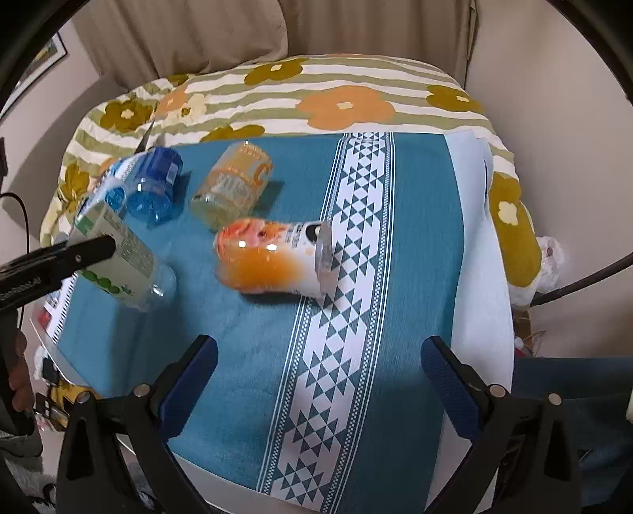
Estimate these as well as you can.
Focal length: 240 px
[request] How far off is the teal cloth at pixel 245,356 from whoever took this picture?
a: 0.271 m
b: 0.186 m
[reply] b
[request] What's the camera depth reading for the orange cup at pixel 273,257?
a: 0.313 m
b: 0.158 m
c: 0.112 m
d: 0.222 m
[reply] b
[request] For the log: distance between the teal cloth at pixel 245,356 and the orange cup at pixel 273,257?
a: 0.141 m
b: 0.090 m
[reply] b
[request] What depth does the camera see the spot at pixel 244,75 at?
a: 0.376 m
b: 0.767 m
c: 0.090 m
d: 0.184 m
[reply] b
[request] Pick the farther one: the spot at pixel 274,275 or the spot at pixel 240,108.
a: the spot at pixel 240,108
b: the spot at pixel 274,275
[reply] a
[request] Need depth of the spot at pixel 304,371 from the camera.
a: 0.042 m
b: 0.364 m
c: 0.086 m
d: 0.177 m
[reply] d
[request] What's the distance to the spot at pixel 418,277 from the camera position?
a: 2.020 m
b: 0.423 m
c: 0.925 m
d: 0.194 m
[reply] d
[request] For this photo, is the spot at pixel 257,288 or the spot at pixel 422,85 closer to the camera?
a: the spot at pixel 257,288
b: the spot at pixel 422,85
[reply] a
